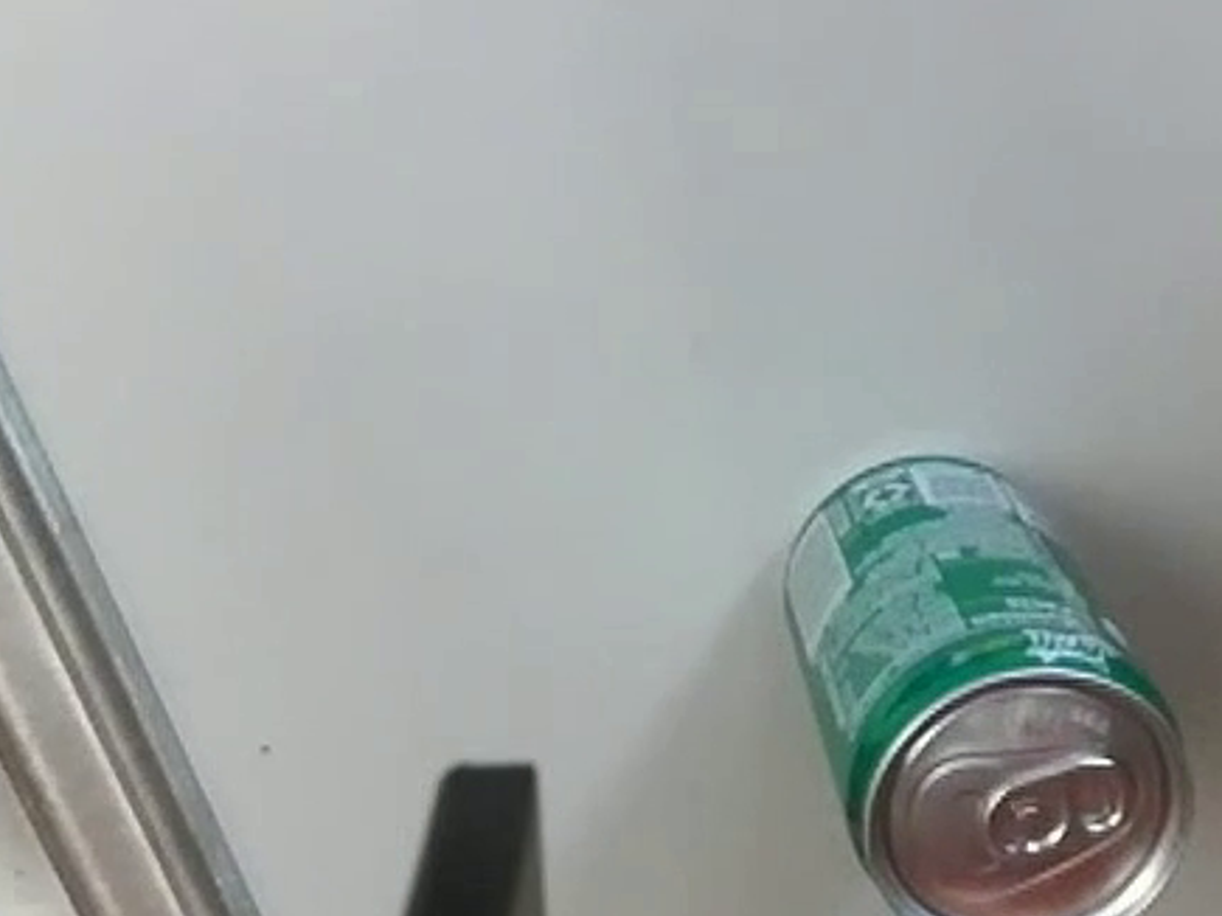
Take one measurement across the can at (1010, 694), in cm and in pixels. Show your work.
Actual size ≈ 5.2 cm
Endpoints: (830, 755), (1131, 655)
Apparent size = sqrt((1131 - 830)^2 + (755 - 655)^2) = 317 px
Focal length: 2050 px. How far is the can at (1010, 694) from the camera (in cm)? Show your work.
Depth = focal length * actual size / apparent size = 2050 * 5.2 / 317 = 33.6 cm
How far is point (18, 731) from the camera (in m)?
0.425
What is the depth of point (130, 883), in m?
0.440
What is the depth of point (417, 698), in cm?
42.9
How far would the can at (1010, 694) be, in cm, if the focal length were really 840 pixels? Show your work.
Depth = focal length * actual size / apparent size = 840 * 5.2 / 317 = 13.8 cm
